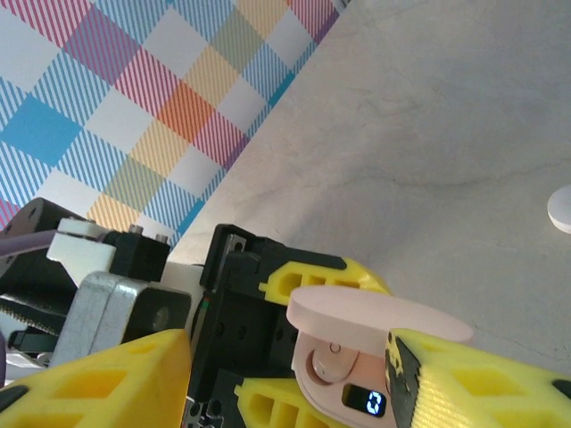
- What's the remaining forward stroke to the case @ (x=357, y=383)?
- 0.8 in more.
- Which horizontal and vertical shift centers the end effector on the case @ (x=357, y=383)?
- 1.0 in to the right and 1.5 in down.
